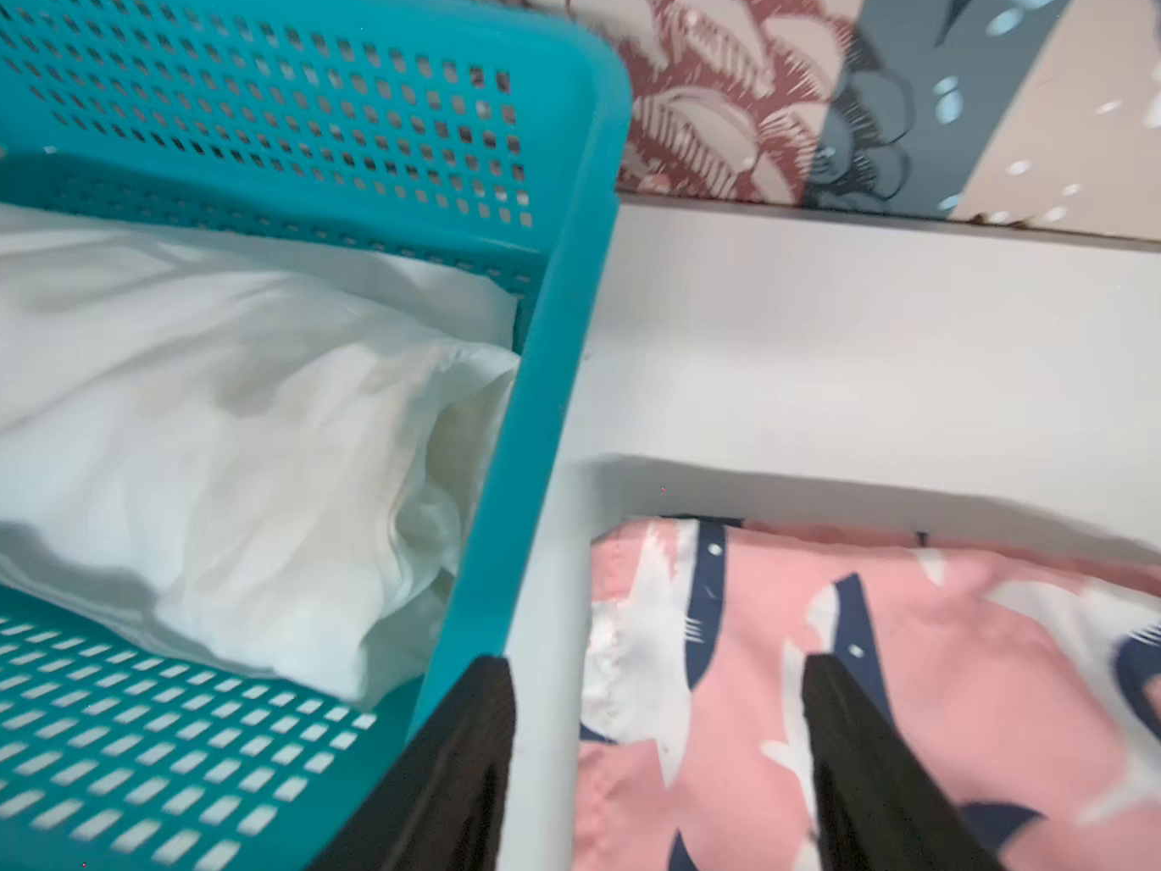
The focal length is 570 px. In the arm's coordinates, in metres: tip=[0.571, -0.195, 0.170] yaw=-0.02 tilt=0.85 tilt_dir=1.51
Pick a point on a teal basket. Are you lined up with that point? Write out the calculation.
Teal basket: pixel (93, 72)
Going straight down, the gripper lands at: (648, 632)
Offset right in the picture ~ -0.250 m
Offset up in the picture ~ 0.215 m
Picture right, in the arm's axes = (cos(yaw), sin(yaw)) = (cos(-0.02), sin(-0.02)) = (1.000, -0.020)
Picture up, in the arm's axes = (-sin(yaw), cos(yaw)) = (0.020, 1.000)
Move = offset right * picture right + offset up * picture up = -0.250 * (1.000, -0.020) + 0.215 * (0.020, 1.000) = (-0.246, 0.220) m
Target = tip + move = (0.571, -0.195) + (-0.246, 0.220) = (0.325, 0.025) m
Length of the move = sqrt((-0.246)**2 + 0.220**2) = 0.330 m
Lined up (within 0.02 m)? 0.330 >= 0.02, so no
